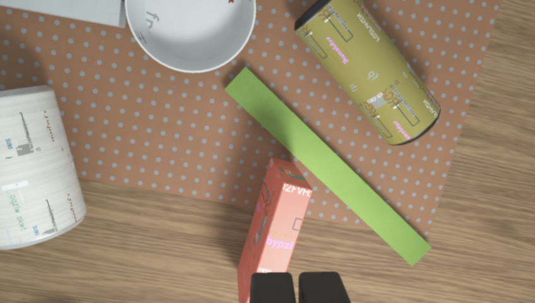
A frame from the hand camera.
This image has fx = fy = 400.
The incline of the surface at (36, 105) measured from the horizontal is 63 deg.
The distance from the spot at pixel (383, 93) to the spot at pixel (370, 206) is 116 mm.
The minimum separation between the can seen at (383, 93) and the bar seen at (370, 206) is 39 mm.
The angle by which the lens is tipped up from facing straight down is 13 deg.
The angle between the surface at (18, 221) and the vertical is 78 deg.
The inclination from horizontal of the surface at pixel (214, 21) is 0 deg.
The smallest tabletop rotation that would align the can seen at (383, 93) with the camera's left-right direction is 49 deg.
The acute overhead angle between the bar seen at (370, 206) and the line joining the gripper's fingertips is 44 deg.
